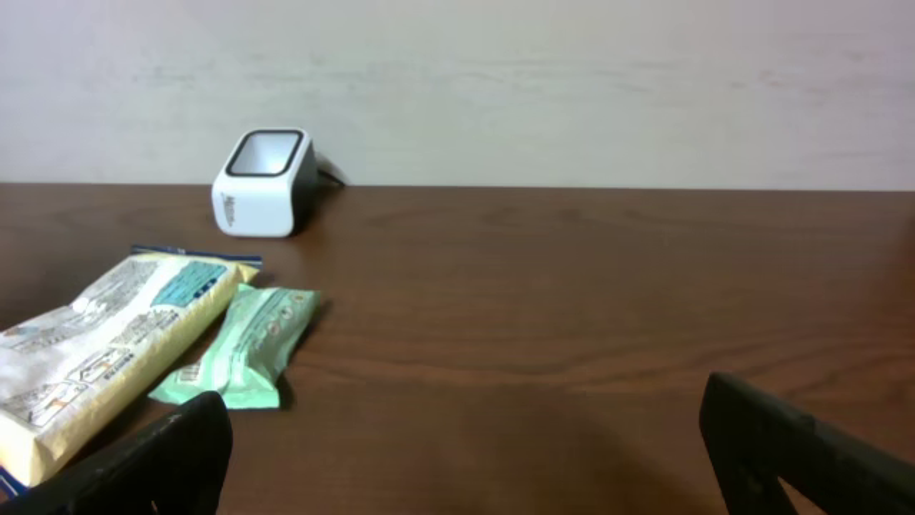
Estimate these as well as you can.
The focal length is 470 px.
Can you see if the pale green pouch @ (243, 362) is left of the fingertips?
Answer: Yes.
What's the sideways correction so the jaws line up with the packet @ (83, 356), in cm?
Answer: Left by 23.4 centimeters.
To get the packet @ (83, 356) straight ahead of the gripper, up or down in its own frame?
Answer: Down.
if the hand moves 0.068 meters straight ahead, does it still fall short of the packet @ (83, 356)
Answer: Yes.
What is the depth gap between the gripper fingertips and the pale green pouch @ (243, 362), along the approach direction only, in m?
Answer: About 0.159 meters.
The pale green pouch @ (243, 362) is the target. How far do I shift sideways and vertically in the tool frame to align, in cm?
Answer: Left by 13.0 centimeters, down by 10.7 centimeters.
